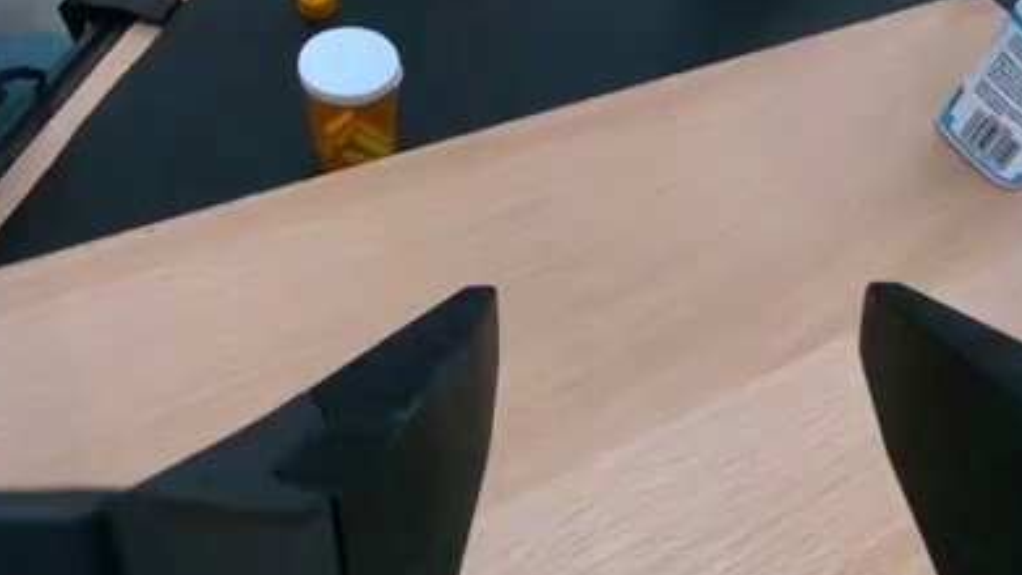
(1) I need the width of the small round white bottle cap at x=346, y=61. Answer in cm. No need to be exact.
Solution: roughly 5 cm
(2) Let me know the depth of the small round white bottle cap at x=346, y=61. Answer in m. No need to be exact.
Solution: roughly 0.39 m
